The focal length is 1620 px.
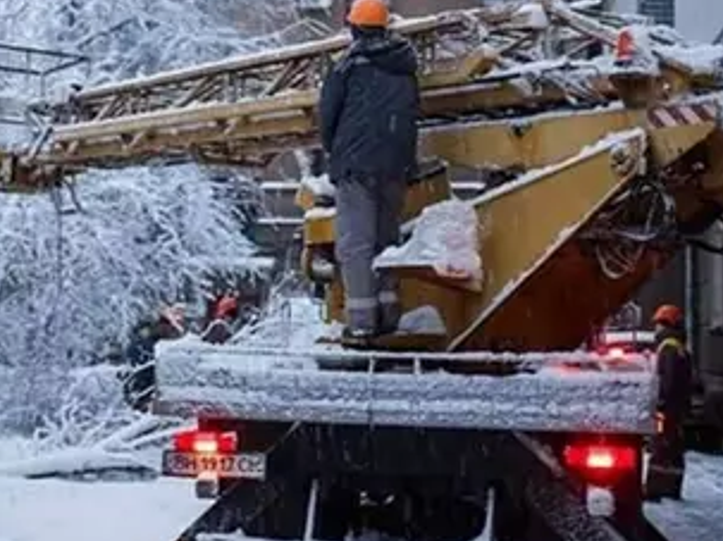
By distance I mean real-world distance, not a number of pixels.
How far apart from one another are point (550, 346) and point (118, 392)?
29.7 feet

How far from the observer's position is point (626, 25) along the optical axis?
8.55 metres

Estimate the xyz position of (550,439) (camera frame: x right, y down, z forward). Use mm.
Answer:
(855, 770, 7479)

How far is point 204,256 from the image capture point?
793 inches

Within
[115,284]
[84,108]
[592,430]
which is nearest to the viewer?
[592,430]

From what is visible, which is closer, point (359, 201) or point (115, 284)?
point (359, 201)

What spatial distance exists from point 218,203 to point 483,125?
11884mm

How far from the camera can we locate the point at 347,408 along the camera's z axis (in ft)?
24.1

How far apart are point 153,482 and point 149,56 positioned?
24.6 feet

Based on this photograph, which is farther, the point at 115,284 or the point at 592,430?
the point at 115,284

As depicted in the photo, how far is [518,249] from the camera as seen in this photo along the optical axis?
8.26m

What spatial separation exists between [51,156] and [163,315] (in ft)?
26.6

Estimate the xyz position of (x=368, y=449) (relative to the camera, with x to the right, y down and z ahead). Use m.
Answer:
(0.03, 0.84, 7.66)

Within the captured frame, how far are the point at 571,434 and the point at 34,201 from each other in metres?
11.4

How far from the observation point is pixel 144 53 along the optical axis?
19988 millimetres

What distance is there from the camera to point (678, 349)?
1351 cm

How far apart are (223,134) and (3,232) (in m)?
8.53

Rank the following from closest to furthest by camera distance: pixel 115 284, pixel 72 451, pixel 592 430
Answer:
pixel 592 430
pixel 72 451
pixel 115 284

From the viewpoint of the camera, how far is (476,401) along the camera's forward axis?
7206 mm

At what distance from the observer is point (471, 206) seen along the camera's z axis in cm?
838

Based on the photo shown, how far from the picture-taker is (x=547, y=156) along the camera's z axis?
8296 millimetres

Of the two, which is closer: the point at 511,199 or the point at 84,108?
the point at 511,199

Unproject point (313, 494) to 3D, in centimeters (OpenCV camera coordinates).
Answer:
(-23, 106, 773)
